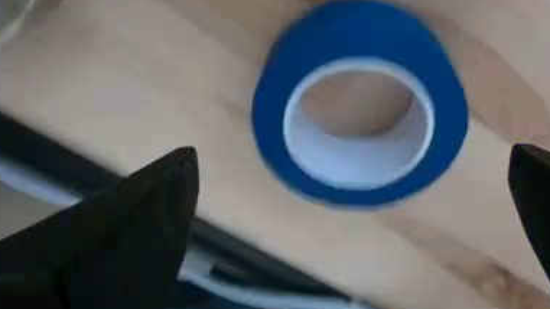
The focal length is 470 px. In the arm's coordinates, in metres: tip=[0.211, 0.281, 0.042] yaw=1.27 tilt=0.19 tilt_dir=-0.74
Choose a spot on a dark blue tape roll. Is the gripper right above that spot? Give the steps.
Dark blue tape roll: at (355, 28)
Where the gripper would land: (368, 73)
Error right in the picture ≈ -0.004 m
Error up in the picture ≈ 0.021 m
Picture right, in the arm's axes = (cos(yaw), sin(yaw)) = (cos(1.27), sin(1.27)) = (0.296, 0.955)
Picture up, in the arm's axes = (-sin(yaw), cos(yaw)) = (-0.955, 0.296)
Move = error right · picture right + error up · picture up = -0.004 · (0.296, 0.955) + 0.021 · (-0.955, 0.296) = (-0.021, 0.002) m
Goal = tip + move = (0.211, 0.281) + (-0.021, 0.002) = (0.190, 0.283) m
Distance to move = √((-0.021)² + 0.002²) = 0.021 m
Lined up (within 0.02 m)? 0.021 ≥ 0.02, so no
